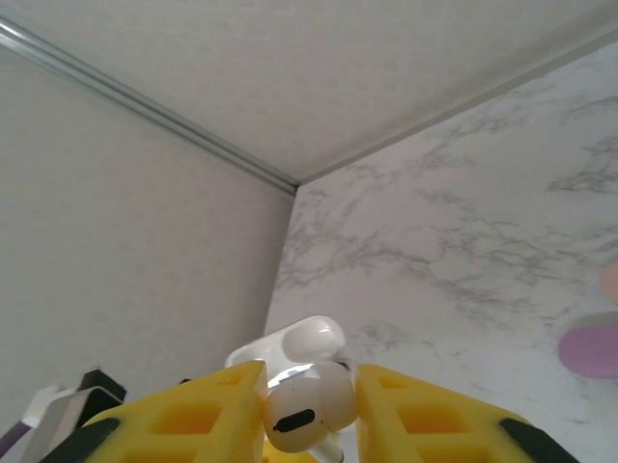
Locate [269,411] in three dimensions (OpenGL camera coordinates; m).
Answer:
(-0.009, -0.041, -0.085)

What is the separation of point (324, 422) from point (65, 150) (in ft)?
2.51

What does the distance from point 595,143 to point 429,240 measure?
8.65 inches

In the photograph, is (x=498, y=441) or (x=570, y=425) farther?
(x=570, y=425)

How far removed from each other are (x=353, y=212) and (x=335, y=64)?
0.26 metres

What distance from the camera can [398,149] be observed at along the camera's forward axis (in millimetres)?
665

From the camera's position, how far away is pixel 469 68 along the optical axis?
540 mm

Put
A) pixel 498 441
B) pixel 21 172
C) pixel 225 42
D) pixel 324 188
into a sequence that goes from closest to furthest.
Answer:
1. pixel 498 441
2. pixel 225 42
3. pixel 21 172
4. pixel 324 188

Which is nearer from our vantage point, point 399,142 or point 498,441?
point 498,441

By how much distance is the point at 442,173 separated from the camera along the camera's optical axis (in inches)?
22.15

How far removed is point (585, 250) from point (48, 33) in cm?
83.7

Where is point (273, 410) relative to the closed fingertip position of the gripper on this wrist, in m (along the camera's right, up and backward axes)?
(-0.009, -0.005, 0.009)

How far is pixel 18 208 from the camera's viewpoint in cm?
61.6

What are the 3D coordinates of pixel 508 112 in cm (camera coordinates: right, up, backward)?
(26.8, 16.2, -50.8)

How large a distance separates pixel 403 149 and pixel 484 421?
2.072ft

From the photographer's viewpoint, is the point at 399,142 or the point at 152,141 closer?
the point at 399,142

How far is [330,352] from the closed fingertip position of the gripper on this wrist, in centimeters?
6.9

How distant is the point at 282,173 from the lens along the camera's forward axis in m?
0.94

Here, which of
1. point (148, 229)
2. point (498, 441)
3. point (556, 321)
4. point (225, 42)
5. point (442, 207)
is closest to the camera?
point (498, 441)

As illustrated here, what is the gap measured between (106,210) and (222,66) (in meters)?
0.34

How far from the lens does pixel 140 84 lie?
712 mm

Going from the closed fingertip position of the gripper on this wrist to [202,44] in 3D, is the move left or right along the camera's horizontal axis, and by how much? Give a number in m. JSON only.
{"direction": "left", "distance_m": 0.171}

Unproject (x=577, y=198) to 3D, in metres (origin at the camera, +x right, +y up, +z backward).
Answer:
(0.283, 0.035, -0.395)

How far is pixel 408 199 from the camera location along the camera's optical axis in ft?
1.96

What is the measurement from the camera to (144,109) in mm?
759

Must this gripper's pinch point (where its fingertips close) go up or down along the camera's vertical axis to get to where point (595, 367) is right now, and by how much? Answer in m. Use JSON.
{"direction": "down", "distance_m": 0.078}

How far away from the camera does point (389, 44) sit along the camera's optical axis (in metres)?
0.52
